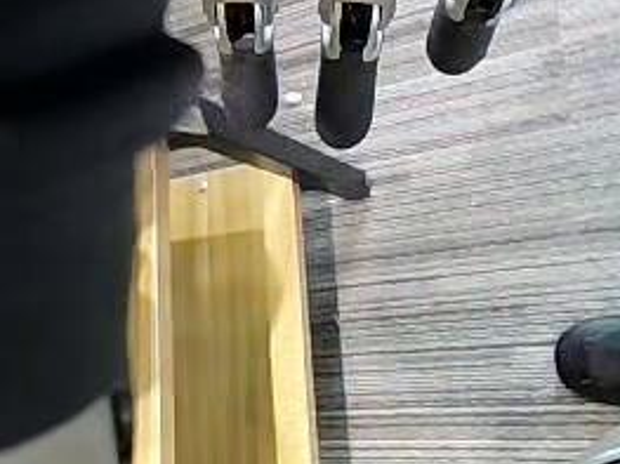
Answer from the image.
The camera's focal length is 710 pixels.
<question>how far away is the spot at [149, 300] from the camera in this shot
I need it in metres.</question>
<answer>0.403 m</answer>
<question>What depth does the camera see the spot at [425, 394] at? I need it in metres.</question>
<answer>0.590 m</answer>
<question>Is the spot at [592, 220] in front of the spot at [373, 151], as seen from the camera? (Y/N)</question>
<answer>Y</answer>
